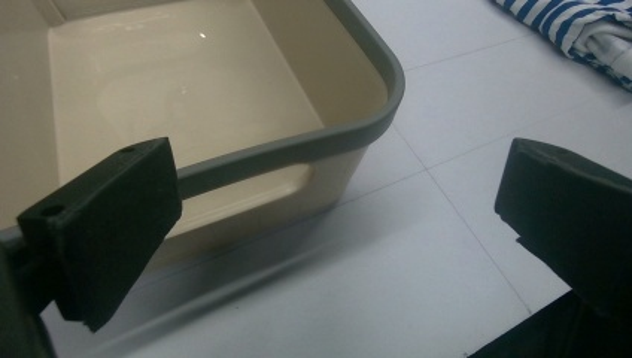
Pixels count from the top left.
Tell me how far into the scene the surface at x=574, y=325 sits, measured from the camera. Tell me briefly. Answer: From the lens, the surface at x=574, y=325 is about 189 millimeters away.
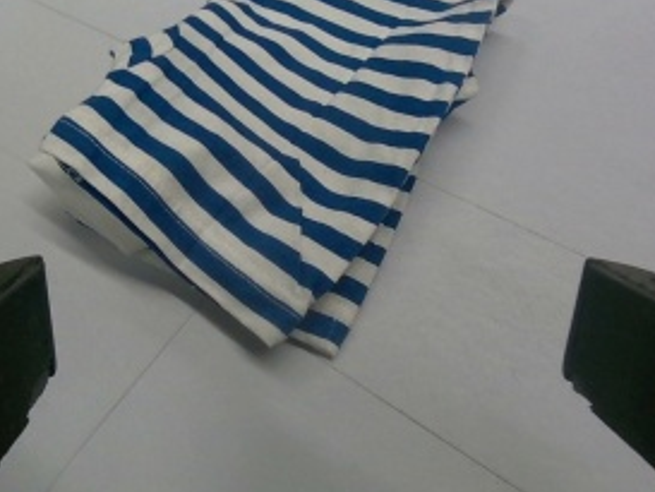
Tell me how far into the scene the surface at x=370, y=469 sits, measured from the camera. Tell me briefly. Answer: From the lens, the surface at x=370, y=469 is about 176 millimeters away.
